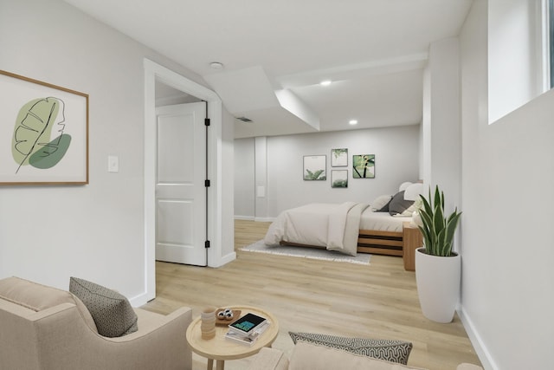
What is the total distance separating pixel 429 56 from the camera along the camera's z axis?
250cm

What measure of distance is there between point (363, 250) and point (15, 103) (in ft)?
13.4

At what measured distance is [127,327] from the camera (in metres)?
1.15

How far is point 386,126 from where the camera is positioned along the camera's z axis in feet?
20.9

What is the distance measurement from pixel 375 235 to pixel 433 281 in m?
2.01

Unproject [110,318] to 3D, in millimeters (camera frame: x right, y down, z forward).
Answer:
(-648, 518, 1077)

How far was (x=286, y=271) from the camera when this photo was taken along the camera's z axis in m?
3.33

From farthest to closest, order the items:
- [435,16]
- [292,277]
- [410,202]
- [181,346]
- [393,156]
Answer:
[393,156] → [410,202] → [292,277] → [435,16] → [181,346]

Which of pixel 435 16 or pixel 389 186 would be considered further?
pixel 389 186

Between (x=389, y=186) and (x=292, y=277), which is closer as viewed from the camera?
(x=292, y=277)

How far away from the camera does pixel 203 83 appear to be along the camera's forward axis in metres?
3.28

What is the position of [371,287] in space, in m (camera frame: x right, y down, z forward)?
(0.97, 1.04, 2.83)

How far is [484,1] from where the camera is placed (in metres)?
1.70

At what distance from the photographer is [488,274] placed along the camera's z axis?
159 cm

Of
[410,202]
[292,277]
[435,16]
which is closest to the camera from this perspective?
[435,16]

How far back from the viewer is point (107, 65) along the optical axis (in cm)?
217

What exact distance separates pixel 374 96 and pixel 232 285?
333 centimetres

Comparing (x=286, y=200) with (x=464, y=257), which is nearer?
(x=464, y=257)

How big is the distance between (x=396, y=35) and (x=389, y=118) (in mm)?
3389

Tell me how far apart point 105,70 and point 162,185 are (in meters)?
1.81

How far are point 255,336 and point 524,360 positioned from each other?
3.72ft

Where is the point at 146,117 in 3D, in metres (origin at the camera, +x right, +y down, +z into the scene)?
(-1.17, -0.60, 2.48)

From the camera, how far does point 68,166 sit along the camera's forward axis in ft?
6.22
